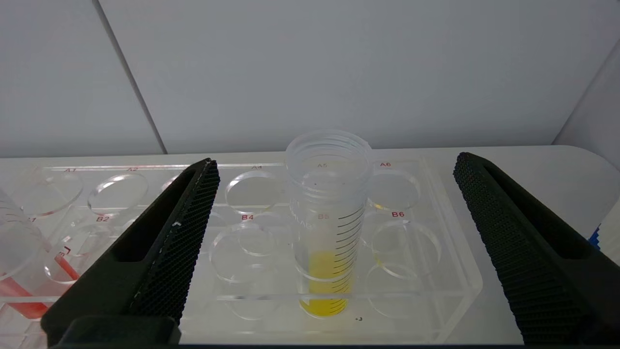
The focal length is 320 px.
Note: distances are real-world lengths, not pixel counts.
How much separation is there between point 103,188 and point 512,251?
257 millimetres

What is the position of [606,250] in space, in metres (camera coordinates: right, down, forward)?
(0.126, 0.031, 0.134)

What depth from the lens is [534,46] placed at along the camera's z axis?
0.25 m

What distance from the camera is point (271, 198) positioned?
24.3 cm

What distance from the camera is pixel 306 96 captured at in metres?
0.28

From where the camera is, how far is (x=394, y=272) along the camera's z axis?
0.630 ft

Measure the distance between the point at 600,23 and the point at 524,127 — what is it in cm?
9.6

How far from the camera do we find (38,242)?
14.8 cm

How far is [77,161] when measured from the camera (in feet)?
0.99

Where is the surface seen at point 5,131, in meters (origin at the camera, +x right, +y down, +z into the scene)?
(-0.293, -0.045, 0.299)

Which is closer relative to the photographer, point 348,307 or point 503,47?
point 348,307

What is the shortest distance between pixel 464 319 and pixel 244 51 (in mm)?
243

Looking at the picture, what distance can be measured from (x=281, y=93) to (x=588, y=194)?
0.878ft

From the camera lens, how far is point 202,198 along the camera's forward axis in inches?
4.18

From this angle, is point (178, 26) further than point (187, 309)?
Yes

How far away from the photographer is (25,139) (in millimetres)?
307

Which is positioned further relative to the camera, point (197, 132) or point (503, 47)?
point (197, 132)

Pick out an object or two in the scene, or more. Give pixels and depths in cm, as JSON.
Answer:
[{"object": "yellow tube", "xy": [327, 223], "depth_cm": 10.9}]
